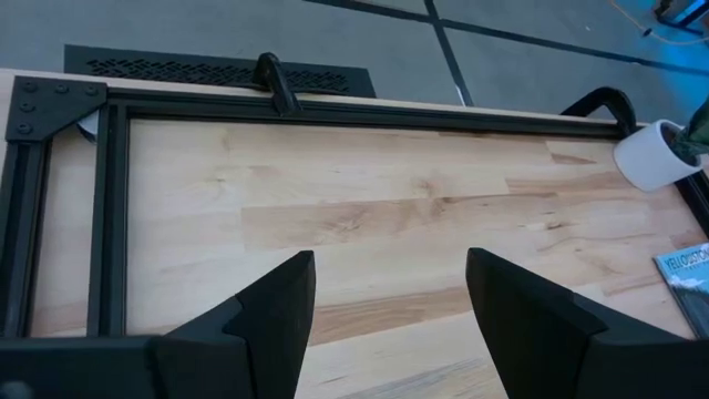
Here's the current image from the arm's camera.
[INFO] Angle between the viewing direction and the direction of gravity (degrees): 34
